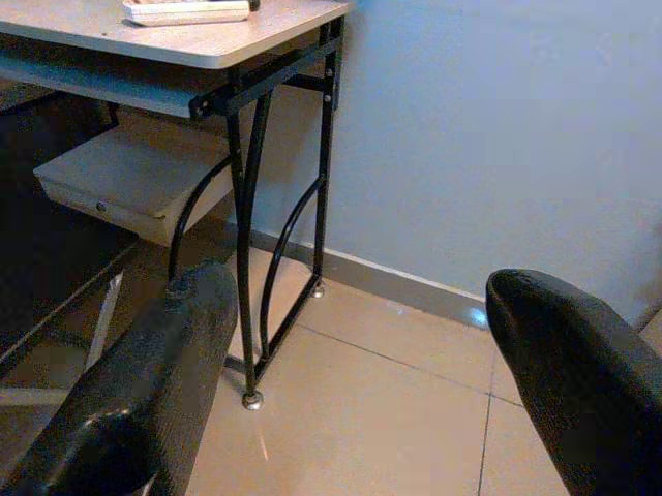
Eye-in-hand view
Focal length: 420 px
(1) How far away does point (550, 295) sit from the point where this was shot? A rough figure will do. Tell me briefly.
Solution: About 3 inches.
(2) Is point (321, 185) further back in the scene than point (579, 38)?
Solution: yes
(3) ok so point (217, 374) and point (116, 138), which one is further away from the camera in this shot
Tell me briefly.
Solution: My answer is point (116, 138).
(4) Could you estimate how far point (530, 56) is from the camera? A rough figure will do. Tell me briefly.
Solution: I'd say 27 inches.
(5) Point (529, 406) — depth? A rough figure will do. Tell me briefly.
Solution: 3 inches or so.
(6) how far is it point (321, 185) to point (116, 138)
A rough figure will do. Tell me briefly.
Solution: Roughly 20 inches in a straight line.
